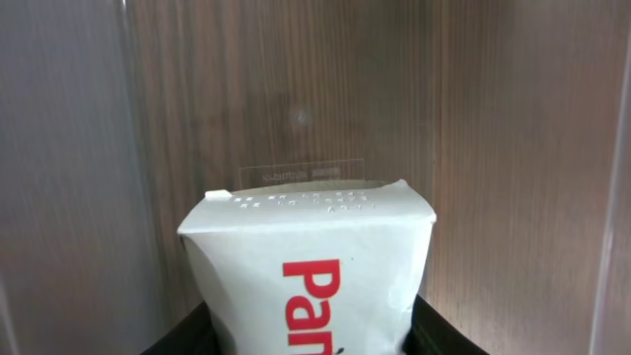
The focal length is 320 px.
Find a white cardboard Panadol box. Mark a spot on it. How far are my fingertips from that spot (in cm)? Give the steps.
Where the fingertips would meet: at (313, 291), depth ≈ 9.5 cm
White cardboard Panadol box: at (308, 250), depth ≈ 6.6 cm
Forward = object depth − fingertip depth = 6.6 − 9.5 = -2.9 cm
Right of the fingertips ≈ -0.1 cm
Down from the fingertips ≈ -1.9 cm
Distance = √(forward² + right² + down²) = √((-2.9)² + (-0.1)² + (-1.9)²) = 3.5 cm
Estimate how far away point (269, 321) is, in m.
0.07
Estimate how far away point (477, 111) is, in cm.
13.5
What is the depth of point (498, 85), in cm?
13.5
